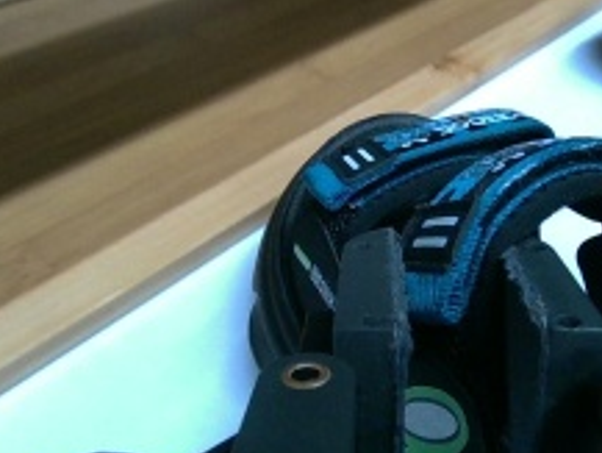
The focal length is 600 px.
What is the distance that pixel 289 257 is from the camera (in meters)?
0.146

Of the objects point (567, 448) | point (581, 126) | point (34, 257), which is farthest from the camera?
point (581, 126)

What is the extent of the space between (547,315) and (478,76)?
22.0 cm

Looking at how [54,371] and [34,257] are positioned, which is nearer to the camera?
[54,371]

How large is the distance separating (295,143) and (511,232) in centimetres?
15.7

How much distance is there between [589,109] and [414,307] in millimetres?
219

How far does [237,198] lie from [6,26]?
7.03 inches

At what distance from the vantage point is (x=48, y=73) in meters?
0.289

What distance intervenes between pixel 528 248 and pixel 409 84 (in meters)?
0.187

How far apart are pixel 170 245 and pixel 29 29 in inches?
6.93

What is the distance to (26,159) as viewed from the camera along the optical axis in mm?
245

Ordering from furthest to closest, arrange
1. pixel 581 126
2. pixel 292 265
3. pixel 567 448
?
pixel 581 126 > pixel 292 265 > pixel 567 448

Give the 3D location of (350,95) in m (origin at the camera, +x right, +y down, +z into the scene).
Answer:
(0.023, -0.058, 0.269)

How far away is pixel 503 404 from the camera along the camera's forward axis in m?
0.087

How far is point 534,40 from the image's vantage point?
29.3 centimetres

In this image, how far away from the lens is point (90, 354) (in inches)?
7.42

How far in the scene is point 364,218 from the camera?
0.437ft

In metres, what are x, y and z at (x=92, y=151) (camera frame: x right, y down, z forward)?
(-0.079, -0.029, 0.248)

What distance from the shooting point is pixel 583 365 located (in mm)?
70

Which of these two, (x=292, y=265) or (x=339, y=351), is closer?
(x=339, y=351)

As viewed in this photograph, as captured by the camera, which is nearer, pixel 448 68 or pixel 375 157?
pixel 375 157

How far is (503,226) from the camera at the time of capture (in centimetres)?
9.2

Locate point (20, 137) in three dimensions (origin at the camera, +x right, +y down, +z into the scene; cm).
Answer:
(-10.8, -3.5, 25.6)
